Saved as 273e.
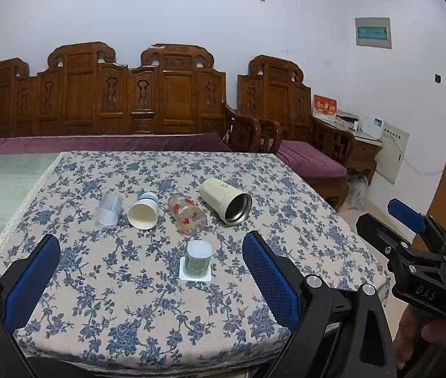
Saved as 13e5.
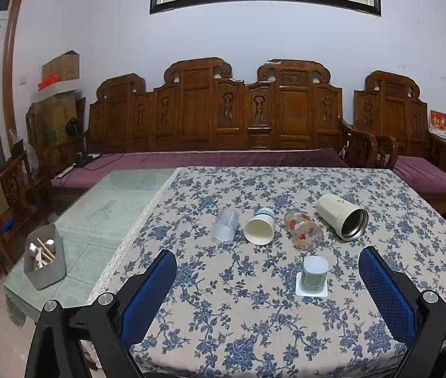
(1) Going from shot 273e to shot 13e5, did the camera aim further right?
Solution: No
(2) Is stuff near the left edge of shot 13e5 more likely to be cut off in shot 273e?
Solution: Yes
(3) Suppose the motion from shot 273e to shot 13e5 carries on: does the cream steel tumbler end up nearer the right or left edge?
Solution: Right
